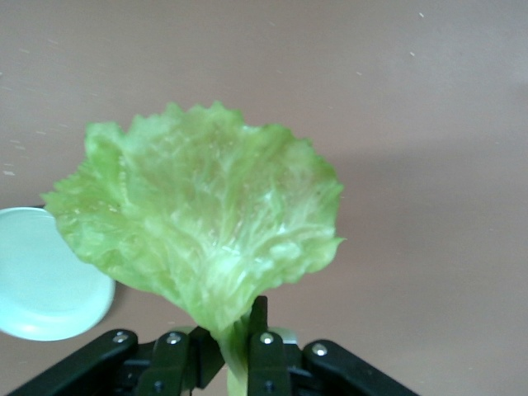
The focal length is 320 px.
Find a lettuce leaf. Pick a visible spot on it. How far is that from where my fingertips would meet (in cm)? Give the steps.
Where the fingertips would meet: pixel (244, 315), depth ≈ 16.4 cm
Lettuce leaf: pixel (204, 209), depth ≈ 12.9 cm
Ahead = object depth − fingertip depth = 12.9 − 16.4 = -3.5 cm
Right of the fingertips ≈ -1.4 cm
Down from the fingertips ≈ -5.5 cm
Straight-line distance = √(ahead² + right² + down²) = √((-3.5)² + (-1.4)² + (-5.5)²) = 6.7 cm
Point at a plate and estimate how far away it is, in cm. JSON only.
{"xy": [55, 296], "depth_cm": 46.0}
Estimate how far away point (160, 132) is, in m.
0.126
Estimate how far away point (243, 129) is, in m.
0.132
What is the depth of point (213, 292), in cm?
13.0
